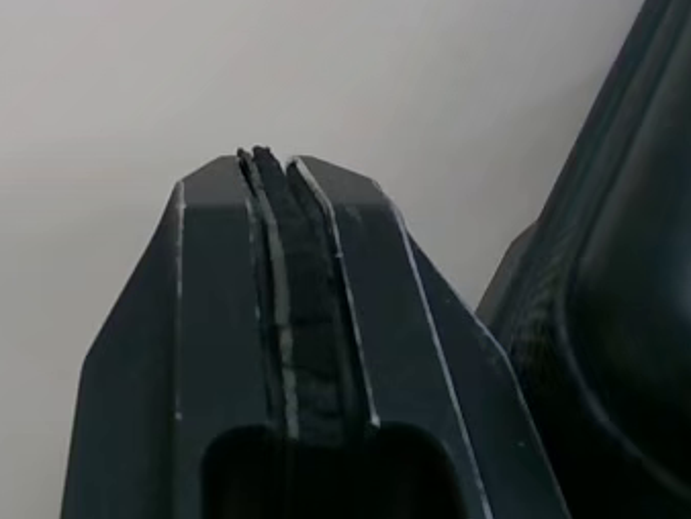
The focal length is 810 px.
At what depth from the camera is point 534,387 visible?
0.073m

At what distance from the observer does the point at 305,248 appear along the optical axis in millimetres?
70

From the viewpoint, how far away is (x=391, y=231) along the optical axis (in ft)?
0.234

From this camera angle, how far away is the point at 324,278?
0.067 m

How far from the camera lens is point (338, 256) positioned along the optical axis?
0.068 m

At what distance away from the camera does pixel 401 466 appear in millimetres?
60

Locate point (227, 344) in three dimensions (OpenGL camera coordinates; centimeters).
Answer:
(-0.9, -0.6, -6.1)

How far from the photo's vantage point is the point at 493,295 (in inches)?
3.86

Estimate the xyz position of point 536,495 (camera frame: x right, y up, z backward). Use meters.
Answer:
(0.013, -0.016, -0.059)

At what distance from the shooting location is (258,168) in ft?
0.272

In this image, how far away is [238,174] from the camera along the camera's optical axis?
79mm

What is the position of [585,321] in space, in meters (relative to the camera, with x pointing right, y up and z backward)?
(0.020, -0.005, -0.070)
